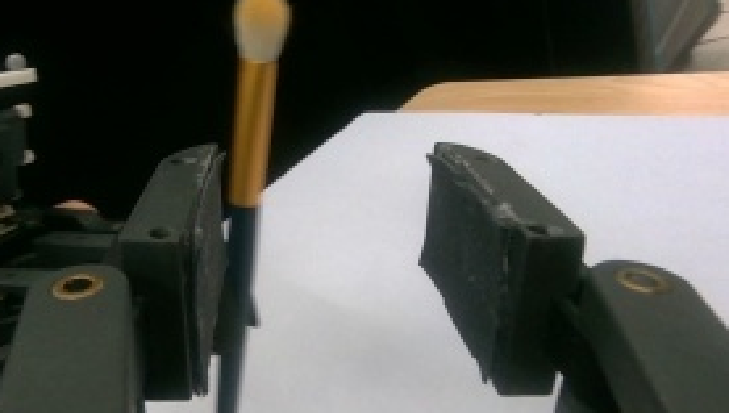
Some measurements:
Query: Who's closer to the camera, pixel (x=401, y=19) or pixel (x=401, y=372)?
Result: Pixel (x=401, y=372).
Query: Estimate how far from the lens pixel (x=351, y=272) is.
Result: 38.4 cm.
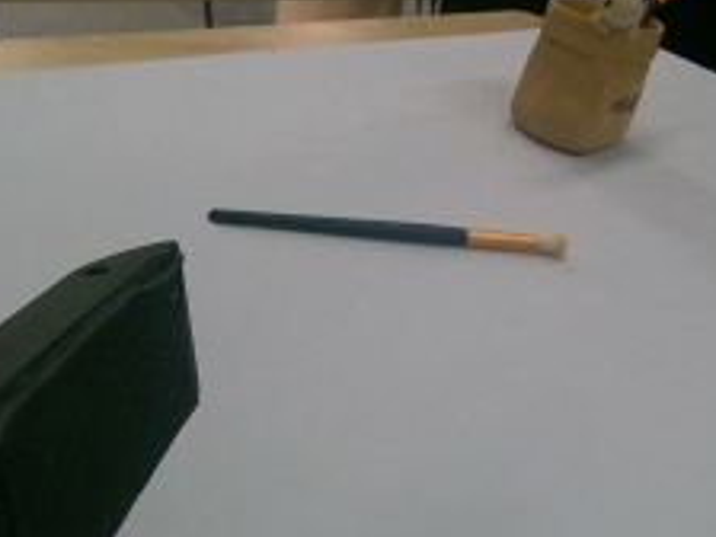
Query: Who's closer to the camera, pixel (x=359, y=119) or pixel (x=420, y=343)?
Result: Pixel (x=420, y=343).
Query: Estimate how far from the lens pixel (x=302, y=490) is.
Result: 19.7 cm.
